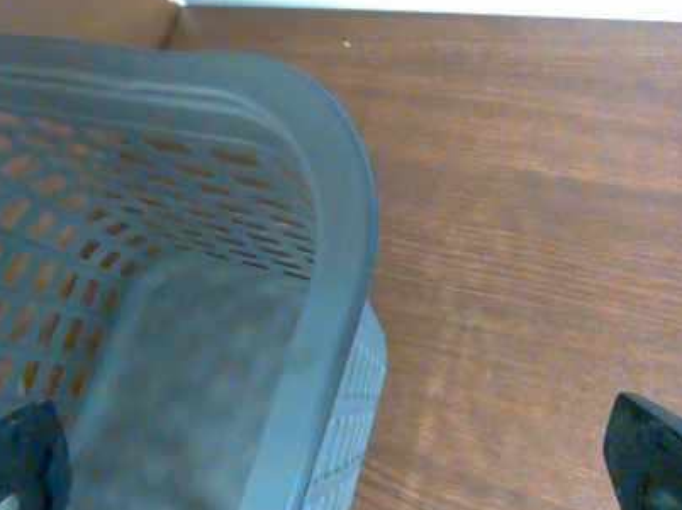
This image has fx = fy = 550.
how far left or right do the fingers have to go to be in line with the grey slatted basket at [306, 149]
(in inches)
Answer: Left 0.4 in.
